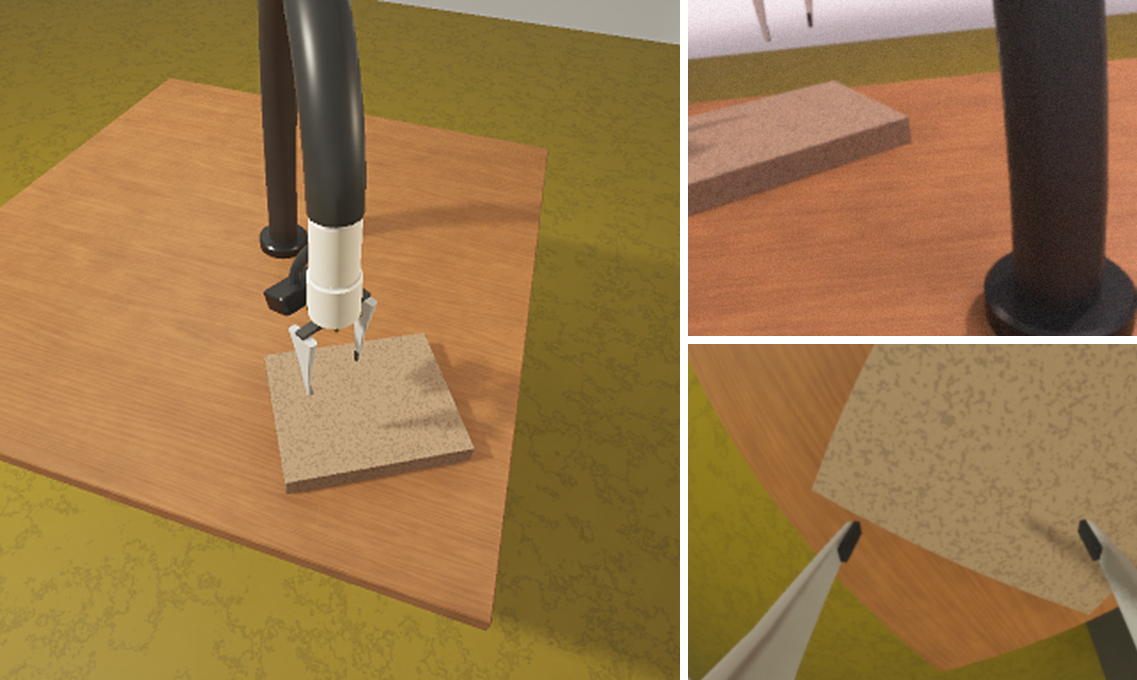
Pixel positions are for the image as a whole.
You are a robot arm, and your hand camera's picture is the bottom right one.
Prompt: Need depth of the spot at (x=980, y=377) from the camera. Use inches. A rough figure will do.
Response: 6 inches.

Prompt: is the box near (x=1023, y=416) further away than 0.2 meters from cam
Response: No.

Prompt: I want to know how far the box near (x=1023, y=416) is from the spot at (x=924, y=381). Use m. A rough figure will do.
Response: 0.06 meters.

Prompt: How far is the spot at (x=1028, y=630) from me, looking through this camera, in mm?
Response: 301 millimeters.

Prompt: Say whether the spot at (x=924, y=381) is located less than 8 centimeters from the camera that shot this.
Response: No.

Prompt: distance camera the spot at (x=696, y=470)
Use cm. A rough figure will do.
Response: 128 centimeters.

